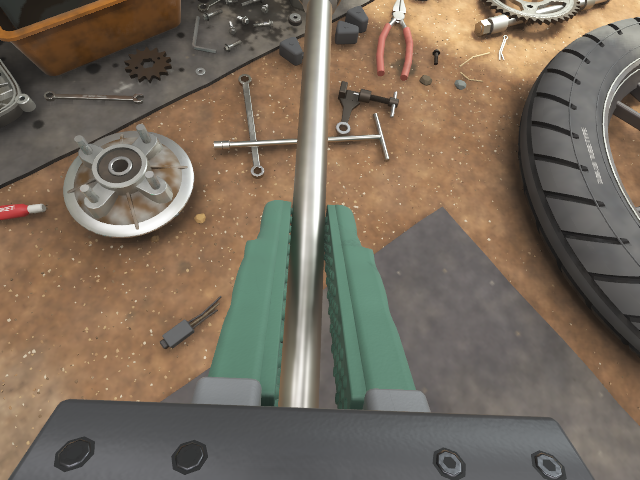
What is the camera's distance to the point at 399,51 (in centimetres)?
61.5

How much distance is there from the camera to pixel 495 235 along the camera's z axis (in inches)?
19.60

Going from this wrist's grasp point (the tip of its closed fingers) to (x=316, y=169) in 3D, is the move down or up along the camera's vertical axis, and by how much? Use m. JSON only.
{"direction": "up", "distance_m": 0.022}

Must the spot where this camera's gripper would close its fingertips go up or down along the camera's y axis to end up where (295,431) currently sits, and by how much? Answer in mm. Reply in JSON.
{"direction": "down", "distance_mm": 38}

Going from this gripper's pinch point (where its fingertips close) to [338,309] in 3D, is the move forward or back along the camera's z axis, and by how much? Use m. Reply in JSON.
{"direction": "back", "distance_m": 0.063}

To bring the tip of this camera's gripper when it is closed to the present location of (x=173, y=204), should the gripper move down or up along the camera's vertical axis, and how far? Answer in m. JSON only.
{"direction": "up", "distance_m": 0.032}

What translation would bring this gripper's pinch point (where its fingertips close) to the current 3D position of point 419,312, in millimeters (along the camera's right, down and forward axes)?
(121, 93, 274)

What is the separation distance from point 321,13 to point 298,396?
188 mm

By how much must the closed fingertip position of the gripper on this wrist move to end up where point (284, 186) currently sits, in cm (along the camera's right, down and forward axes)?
(-4.1, -6.1, 32.9)

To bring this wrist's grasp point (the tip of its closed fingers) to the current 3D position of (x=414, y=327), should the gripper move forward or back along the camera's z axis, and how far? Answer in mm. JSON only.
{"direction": "forward", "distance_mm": 267}

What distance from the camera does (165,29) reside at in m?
0.567

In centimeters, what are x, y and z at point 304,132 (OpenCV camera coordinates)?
(-0.7, -4.9, 17.3)

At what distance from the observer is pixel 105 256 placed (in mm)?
438

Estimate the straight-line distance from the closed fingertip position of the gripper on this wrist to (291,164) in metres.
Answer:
0.357

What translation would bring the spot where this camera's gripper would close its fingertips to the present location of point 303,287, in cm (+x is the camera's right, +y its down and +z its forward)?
(-0.1, 2.7, -2.5)

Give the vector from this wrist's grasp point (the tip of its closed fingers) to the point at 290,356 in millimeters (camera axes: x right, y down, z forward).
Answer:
(-5, 50, -33)

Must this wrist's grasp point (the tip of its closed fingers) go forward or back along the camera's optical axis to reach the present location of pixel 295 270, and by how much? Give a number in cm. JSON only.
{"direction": "back", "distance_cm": 2.1}

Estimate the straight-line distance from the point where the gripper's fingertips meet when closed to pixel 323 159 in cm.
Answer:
2.8
